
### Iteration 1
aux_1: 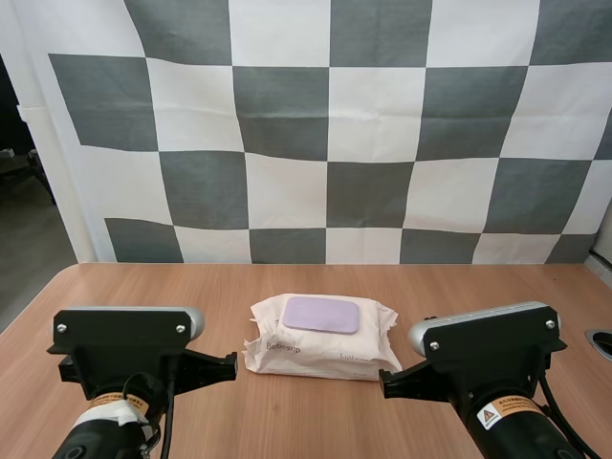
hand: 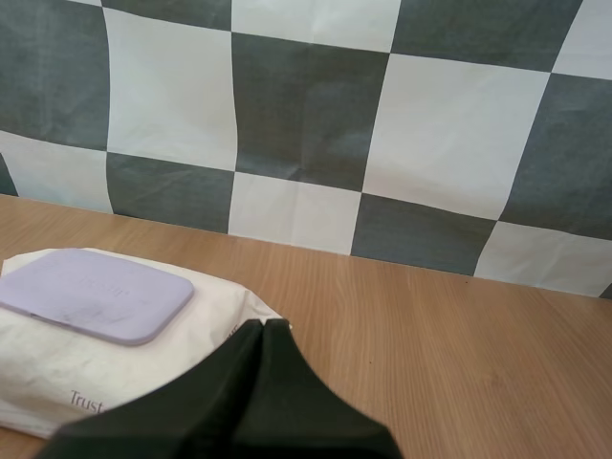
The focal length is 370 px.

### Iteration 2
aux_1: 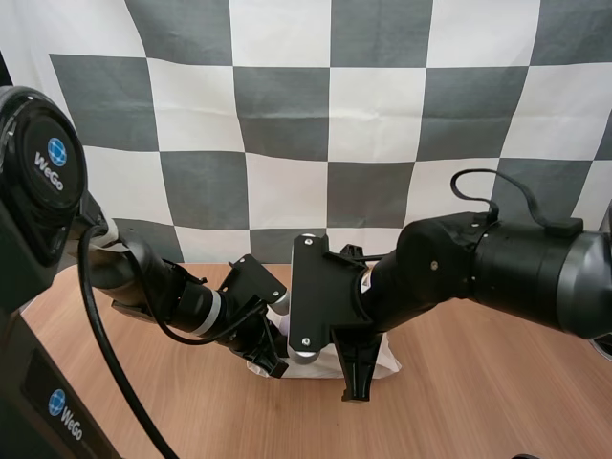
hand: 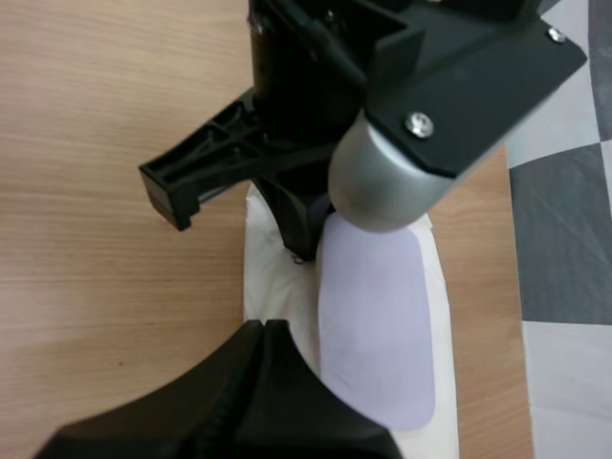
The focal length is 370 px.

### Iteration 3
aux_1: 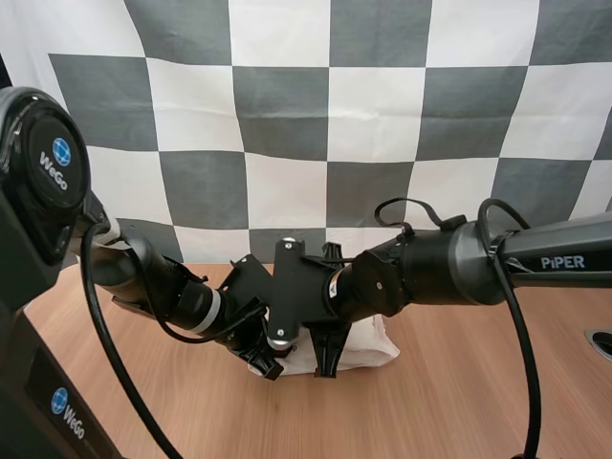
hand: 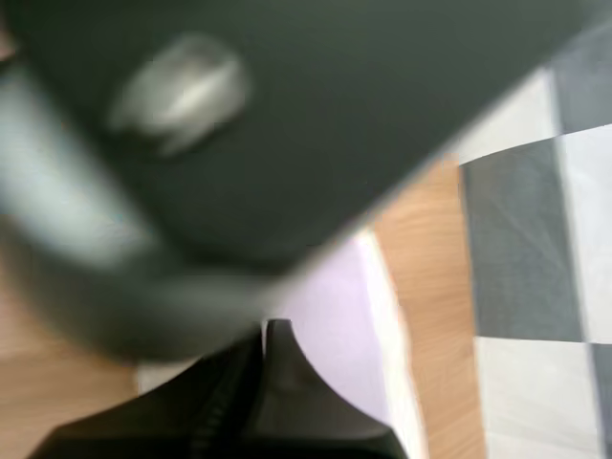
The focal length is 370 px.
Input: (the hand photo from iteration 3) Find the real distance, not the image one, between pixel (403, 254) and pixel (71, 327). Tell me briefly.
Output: Best guess: 21.5 centimetres.
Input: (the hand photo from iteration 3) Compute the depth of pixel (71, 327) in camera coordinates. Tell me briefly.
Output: Depth: 15.4 centimetres.
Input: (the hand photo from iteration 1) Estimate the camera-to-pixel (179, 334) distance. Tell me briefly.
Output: The camera is 21.4 centimetres from pixel (179, 334).
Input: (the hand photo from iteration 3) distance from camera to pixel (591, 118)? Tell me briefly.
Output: Its depth is about 26.5 centimetres.
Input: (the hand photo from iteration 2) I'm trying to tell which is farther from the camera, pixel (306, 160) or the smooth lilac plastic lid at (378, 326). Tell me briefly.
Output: The smooth lilac plastic lid at (378, 326), by depth.
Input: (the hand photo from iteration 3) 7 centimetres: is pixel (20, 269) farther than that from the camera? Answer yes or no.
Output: yes
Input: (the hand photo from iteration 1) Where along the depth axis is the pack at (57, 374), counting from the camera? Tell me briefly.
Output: 19.2 centimetres or so.
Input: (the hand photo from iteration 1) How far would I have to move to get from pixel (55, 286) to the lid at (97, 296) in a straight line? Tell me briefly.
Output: Best guess: 2.8 centimetres.
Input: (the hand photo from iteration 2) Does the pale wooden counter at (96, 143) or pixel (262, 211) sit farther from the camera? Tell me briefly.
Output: pixel (262, 211)
